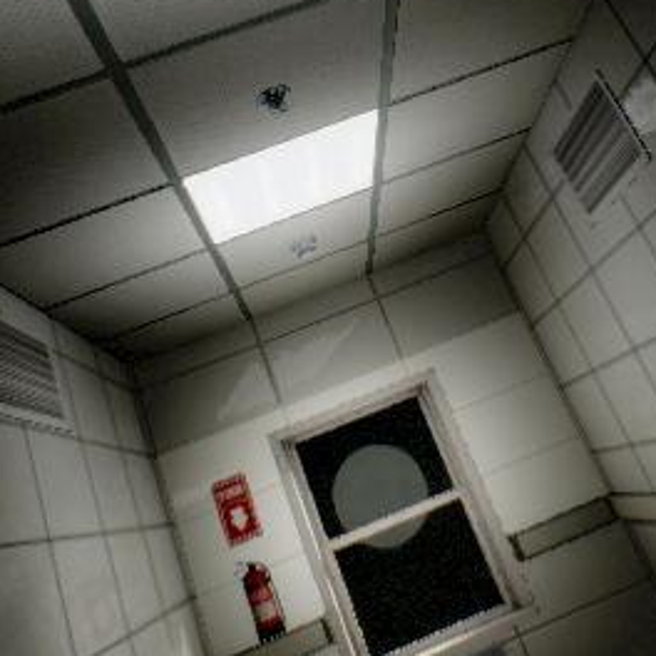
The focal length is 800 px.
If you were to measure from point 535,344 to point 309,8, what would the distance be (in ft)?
14.1

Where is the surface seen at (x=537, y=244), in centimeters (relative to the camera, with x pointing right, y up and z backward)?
(141, 59, -535)

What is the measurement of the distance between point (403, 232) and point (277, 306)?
1.25m

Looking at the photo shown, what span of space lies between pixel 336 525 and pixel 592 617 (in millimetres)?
1838

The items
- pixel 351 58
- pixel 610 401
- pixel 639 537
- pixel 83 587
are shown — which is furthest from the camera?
pixel 639 537

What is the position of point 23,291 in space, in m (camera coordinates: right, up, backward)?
(-1.55, 0.21, -4.06)

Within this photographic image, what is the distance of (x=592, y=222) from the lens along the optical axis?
4339 mm

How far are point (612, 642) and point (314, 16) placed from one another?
16.3 ft

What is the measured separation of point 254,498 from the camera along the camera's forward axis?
6186mm

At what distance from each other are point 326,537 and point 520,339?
2076 mm

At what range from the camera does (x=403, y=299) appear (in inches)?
253

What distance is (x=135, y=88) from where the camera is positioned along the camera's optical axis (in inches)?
104

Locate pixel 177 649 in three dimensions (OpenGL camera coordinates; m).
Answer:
(-0.88, -1.80, -5.13)

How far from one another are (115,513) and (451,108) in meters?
2.88

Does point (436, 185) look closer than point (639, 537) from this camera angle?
Yes

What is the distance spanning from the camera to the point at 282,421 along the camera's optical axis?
628 centimetres

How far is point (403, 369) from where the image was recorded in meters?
6.33

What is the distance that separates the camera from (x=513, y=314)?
21.0ft

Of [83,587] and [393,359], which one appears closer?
[83,587]

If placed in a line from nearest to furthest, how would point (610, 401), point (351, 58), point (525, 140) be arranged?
point (351, 58)
point (525, 140)
point (610, 401)

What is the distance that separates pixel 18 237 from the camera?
3464mm

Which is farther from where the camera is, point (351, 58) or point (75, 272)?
point (75, 272)

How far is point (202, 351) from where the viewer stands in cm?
639
